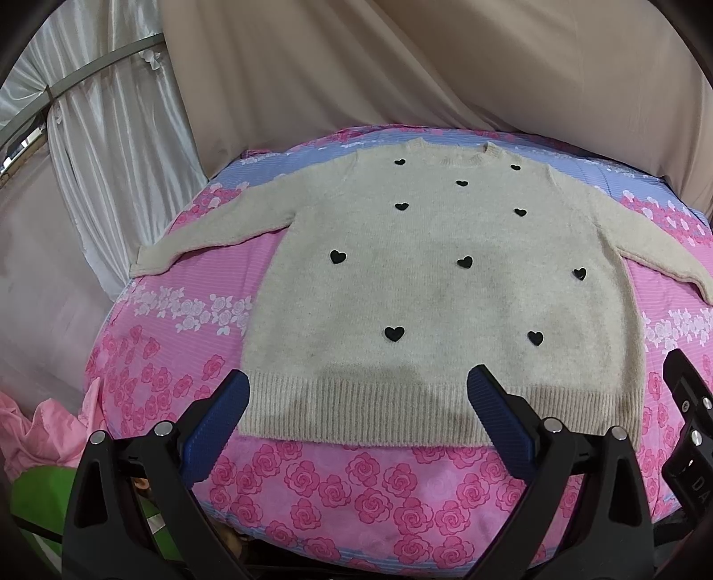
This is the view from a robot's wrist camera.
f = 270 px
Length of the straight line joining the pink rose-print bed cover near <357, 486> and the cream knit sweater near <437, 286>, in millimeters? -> 223 mm
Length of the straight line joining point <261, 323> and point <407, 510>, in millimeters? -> 244 mm
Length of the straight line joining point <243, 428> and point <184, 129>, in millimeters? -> 682 mm
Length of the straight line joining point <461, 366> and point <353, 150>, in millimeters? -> 487 mm
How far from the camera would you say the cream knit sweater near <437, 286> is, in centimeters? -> 29.8 cm
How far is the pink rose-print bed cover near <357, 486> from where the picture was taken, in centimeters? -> 19.8 cm
